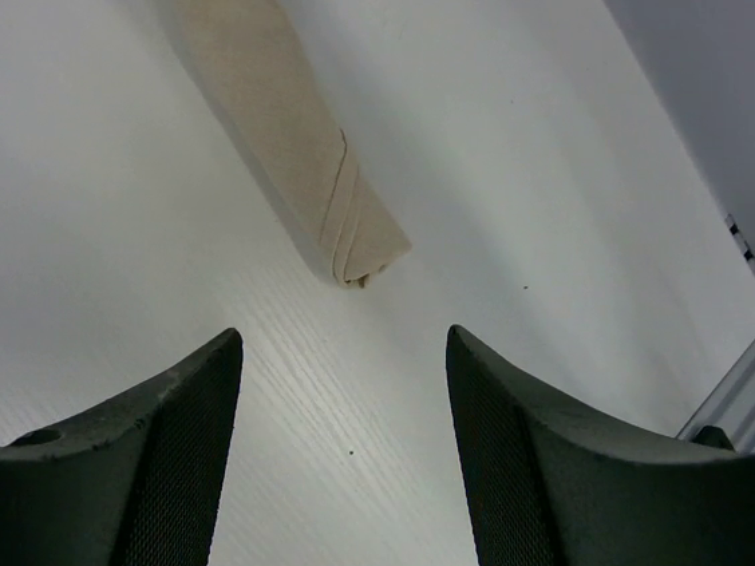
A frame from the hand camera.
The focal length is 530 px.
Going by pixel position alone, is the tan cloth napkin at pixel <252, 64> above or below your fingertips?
above
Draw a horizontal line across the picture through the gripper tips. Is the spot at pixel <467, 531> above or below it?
below
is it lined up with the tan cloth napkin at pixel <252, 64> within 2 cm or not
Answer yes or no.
no
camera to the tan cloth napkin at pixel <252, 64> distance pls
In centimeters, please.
27.8
